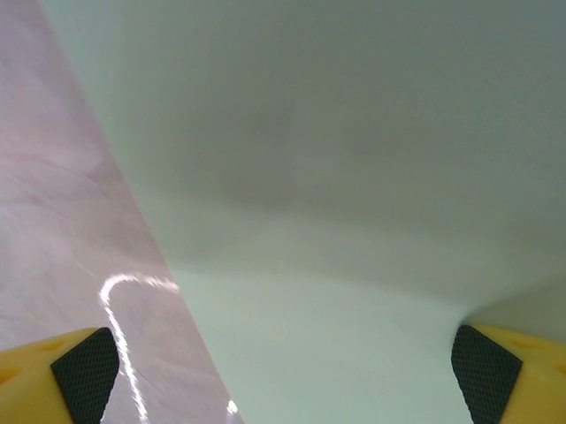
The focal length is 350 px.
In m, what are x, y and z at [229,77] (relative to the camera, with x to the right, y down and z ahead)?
(-0.011, -0.030, 0.076)

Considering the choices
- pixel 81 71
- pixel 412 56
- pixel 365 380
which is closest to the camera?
pixel 412 56

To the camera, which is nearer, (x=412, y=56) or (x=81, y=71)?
(x=412, y=56)

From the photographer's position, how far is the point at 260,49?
0.071 m

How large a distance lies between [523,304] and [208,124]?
8.7cm

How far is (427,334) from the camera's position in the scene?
95 millimetres

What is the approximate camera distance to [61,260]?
12.5 centimetres

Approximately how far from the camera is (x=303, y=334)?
0.356ft

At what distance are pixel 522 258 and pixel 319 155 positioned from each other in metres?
0.051

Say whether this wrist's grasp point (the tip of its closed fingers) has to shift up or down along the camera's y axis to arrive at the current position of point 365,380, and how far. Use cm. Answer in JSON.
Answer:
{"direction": "down", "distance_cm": 1.9}

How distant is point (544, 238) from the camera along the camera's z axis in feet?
0.242

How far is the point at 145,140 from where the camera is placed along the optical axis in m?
0.090

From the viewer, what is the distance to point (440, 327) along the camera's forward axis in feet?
0.304

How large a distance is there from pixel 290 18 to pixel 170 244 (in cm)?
7.1

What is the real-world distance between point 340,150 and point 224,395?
0.112 meters

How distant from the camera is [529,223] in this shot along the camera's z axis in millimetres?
73

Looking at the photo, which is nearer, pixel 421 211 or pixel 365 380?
pixel 421 211

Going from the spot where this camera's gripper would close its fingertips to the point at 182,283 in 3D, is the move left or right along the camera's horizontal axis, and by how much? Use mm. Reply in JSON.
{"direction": "left", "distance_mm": 33}

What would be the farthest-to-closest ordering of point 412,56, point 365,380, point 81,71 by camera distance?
1. point 365,380
2. point 81,71
3. point 412,56

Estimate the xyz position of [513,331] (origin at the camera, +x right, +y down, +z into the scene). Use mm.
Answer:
(59, 30, 87)

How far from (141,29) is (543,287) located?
108 millimetres

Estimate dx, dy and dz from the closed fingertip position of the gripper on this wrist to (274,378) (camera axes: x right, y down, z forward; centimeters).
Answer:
(-0.3, 2.4, 3.1)

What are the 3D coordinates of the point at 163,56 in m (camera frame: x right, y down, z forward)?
(-0.026, -0.035, 0.078)

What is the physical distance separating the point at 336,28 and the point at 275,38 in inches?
0.48

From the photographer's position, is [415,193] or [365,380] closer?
[415,193]

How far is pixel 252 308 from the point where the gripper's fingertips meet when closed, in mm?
20

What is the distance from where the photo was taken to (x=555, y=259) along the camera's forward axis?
7.5cm
